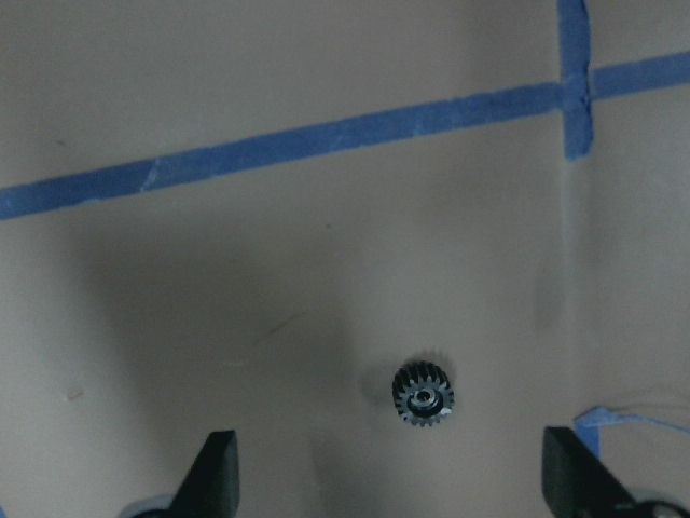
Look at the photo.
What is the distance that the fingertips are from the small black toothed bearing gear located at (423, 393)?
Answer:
35 mm
